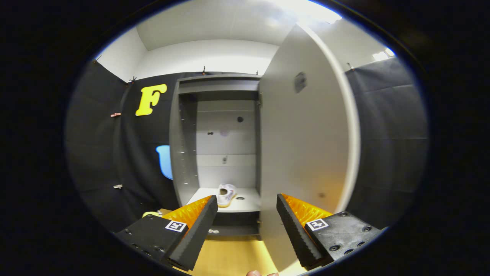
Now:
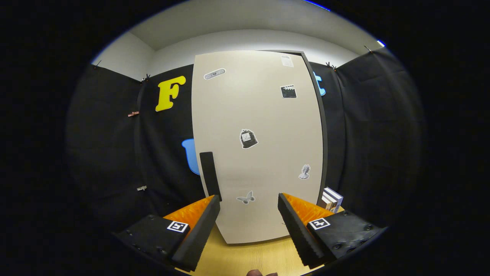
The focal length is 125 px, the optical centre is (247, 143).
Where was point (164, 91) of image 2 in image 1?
[146, 97]
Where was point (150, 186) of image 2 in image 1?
[125, 185]
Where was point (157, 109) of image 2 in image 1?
[137, 113]
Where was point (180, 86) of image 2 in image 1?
[161, 94]
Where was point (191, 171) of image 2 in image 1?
[163, 175]
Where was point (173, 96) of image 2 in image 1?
[153, 103]
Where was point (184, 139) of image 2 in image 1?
[159, 144]
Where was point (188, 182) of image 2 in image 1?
[160, 185]
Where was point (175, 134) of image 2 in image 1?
[151, 139]
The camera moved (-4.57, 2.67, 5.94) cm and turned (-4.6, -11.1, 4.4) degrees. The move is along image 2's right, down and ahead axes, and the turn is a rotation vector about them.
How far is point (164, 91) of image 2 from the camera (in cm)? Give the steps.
Match in image 1: (146, 97)
Lens distortion: too large to triangulate
Depth ≈ 78.1 cm
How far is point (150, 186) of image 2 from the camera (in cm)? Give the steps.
Match in image 1: (125, 185)
Lens distortion: too large to triangulate
Depth ≈ 75.9 cm
